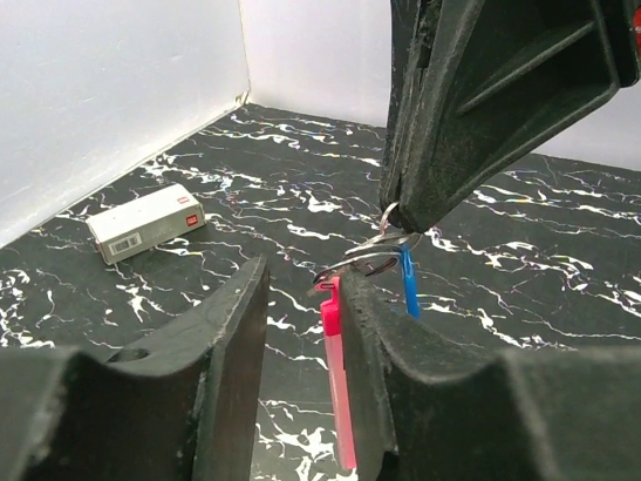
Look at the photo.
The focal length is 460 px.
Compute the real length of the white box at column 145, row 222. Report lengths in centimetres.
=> 11.2 centimetres
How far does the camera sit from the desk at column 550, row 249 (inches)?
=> 18.0 inches
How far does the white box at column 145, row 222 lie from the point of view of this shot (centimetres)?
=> 48.4 centimetres
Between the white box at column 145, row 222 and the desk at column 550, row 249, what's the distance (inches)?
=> 16.3 inches
